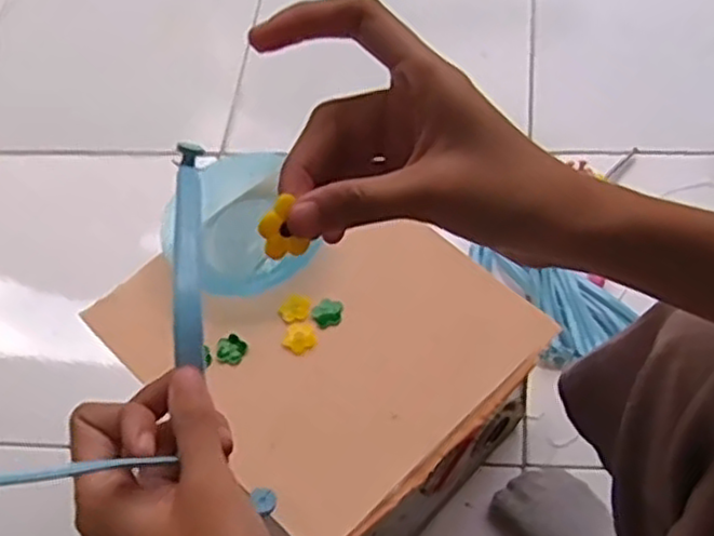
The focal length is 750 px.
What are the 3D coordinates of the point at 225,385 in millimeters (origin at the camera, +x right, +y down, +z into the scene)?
(-94, 86, 548)

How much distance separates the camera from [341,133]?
29.5 cm

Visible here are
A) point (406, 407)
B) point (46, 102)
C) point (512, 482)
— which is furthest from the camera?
point (46, 102)

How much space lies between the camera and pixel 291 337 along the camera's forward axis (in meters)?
0.56

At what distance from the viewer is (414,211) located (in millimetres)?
269

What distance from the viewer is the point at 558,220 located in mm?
270

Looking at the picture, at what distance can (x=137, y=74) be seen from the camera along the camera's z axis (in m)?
1.09

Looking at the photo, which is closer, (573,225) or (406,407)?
(573,225)

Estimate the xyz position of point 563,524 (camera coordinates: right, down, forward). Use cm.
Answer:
(18.7, 23.2, 64.3)

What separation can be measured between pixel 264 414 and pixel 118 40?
76.0 centimetres

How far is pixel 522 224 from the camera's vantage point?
0.27m

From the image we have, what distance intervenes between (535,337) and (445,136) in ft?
0.88

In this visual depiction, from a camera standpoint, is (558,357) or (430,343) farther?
(558,357)

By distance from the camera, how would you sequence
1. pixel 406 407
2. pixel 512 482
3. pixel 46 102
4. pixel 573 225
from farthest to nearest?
pixel 46 102, pixel 512 482, pixel 406 407, pixel 573 225

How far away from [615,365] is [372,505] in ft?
0.62

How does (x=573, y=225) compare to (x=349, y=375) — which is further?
(x=349, y=375)

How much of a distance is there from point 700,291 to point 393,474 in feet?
0.86

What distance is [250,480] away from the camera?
0.50 meters

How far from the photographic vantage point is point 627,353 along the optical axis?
0.47 m

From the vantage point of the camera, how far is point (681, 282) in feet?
0.95

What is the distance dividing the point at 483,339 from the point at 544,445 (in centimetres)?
25.6

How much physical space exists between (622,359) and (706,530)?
155mm

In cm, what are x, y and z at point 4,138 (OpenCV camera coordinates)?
(-46.0, -16.6, 106.4)
